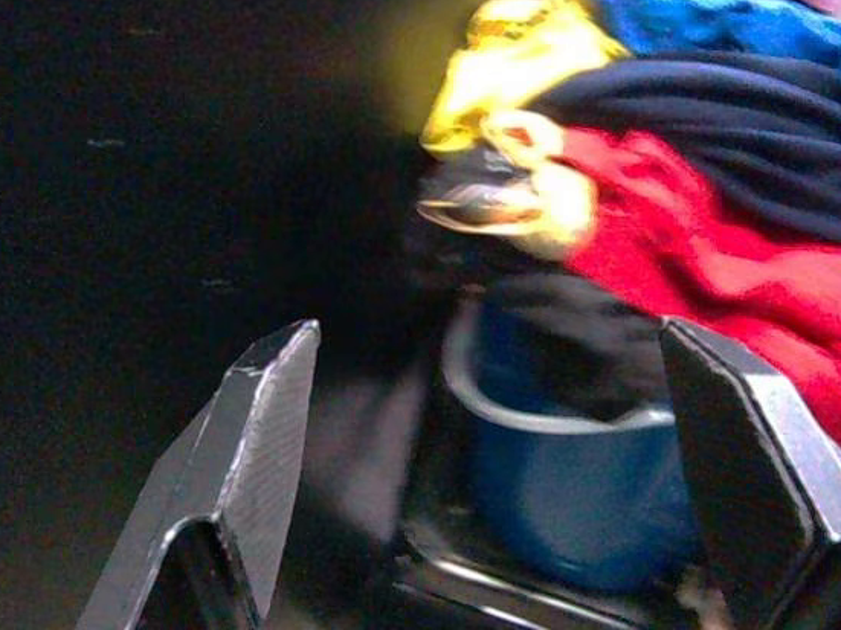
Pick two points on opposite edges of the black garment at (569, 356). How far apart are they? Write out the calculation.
Real size ≈ 6.0 cm
Edges: (549, 393), (606, 293)
Size in the image = √((606 - 549)² + (393 - 293)²) = 115 px
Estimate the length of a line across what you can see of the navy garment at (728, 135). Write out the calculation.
Real size ≈ 7.8 cm
Edges: (712, 178), (753, 71)
Size in the image = √((753 - 712)² + (178 - 71)²) = 115 px
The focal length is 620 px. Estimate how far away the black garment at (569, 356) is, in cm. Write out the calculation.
Distance from the camera = focal length · real size / size in the image = 620 · 6.0 / 115 = 32.3 cm
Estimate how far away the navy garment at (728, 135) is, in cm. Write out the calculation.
Distance from the camera = focal length · real size / size in the image = 620 · 7.8 / 115 = 42.1 cm
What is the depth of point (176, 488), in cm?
6.9
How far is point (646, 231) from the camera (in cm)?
32.9
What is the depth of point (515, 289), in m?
0.332
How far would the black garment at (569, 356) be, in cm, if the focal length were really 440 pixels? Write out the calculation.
Distance from the camera = focal length · real size / size in the image = 440 · 6.0 / 115 = 23.0 cm
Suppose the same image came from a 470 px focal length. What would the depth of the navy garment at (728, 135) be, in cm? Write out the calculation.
Distance from the camera = focal length · real size / size in the image = 470 · 7.8 / 115 = 31.9 cm
